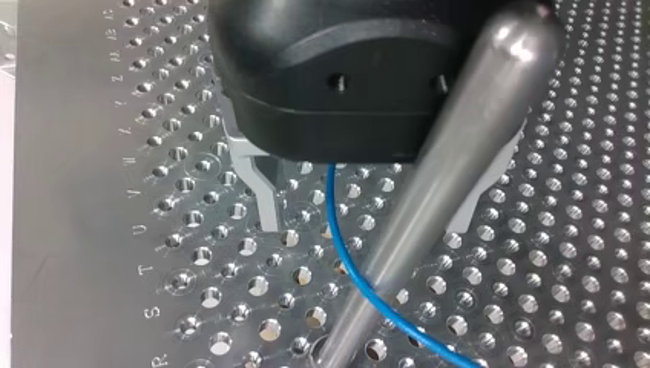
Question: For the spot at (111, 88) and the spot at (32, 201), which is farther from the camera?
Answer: spot at (111, 88)

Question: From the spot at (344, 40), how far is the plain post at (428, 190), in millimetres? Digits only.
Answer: 33

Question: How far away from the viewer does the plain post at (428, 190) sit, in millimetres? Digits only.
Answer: 89

